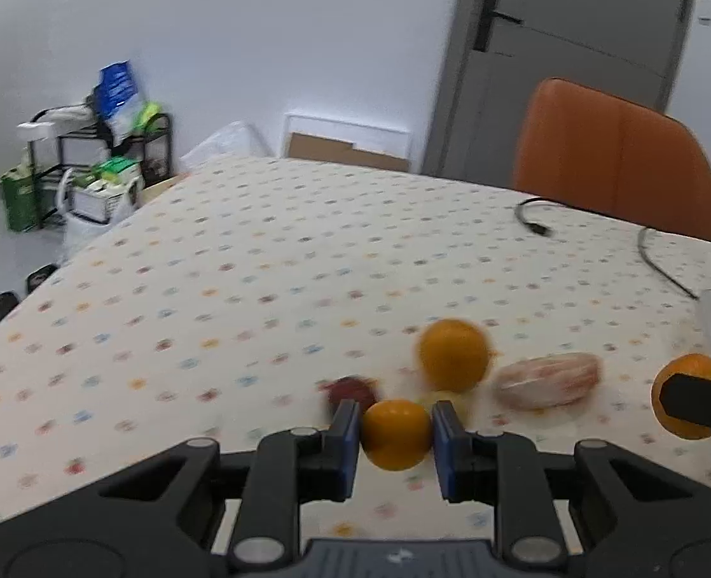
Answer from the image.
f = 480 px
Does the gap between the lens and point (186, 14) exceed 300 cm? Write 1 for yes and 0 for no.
0
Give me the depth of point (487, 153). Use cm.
Somewhere near 166.0 cm.
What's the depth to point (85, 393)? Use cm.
Roughly 19.9 cm from the viewpoint.
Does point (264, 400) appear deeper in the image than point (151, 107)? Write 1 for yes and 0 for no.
0
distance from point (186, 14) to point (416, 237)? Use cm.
About 165.2 cm apart.
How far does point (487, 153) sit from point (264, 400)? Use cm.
Around 163.2 cm.
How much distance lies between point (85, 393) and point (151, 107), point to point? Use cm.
I get 171.6 cm.
